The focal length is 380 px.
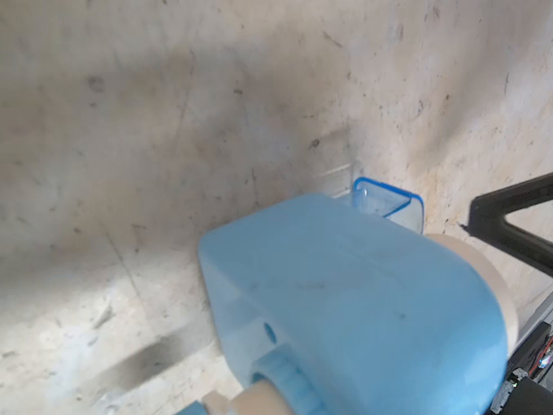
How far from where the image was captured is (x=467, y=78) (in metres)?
0.179

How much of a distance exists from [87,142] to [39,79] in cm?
1.5

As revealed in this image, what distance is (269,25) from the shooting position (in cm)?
11.3

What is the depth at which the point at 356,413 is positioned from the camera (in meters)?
0.073

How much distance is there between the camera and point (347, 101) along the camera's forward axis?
13.9 cm

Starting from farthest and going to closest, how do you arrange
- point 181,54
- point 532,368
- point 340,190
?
point 532,368
point 340,190
point 181,54

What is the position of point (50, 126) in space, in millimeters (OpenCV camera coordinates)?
(-50, -16, 92)

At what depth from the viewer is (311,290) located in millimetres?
93

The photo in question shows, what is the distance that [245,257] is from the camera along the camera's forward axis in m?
0.107

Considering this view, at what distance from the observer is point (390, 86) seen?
15.0cm

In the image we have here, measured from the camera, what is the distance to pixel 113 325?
115mm

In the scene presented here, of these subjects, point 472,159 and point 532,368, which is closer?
point 472,159

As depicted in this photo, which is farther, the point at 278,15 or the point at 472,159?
the point at 472,159

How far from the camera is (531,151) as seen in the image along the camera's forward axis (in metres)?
0.250

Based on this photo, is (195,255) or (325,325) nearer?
(325,325)

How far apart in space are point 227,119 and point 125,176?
3.2 cm

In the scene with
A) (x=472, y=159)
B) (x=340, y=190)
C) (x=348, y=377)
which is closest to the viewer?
(x=348, y=377)

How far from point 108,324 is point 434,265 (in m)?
0.094

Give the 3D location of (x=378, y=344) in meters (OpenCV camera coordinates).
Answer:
(0.023, 0.029, 0.081)

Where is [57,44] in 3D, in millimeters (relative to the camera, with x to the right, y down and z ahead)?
(-45, -32, 88)

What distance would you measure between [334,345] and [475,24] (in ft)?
0.514

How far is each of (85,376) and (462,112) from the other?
0.619ft

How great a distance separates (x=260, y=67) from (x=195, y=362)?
3.79 inches
